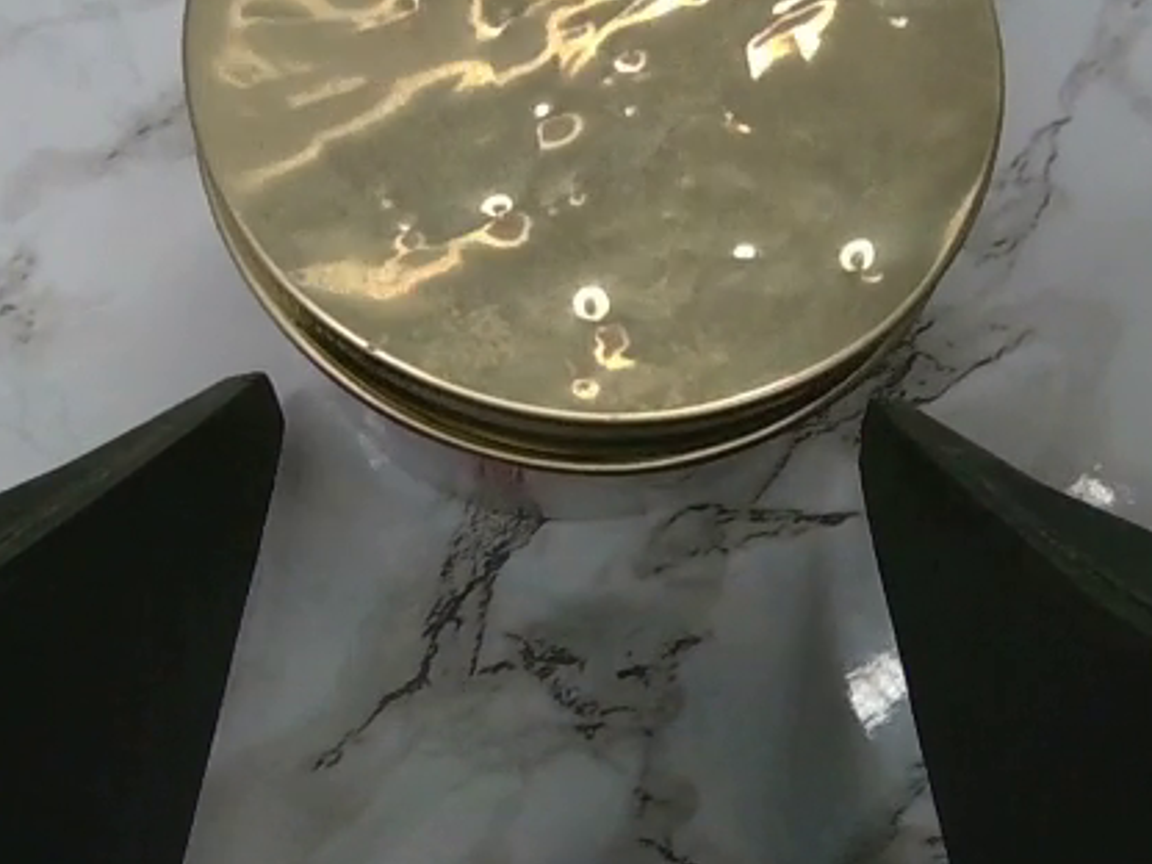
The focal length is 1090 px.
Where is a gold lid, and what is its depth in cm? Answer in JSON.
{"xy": [591, 45], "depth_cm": 10.6}
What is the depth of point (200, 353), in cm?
16.0
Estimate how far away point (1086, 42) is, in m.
0.20
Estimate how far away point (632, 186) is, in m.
0.10
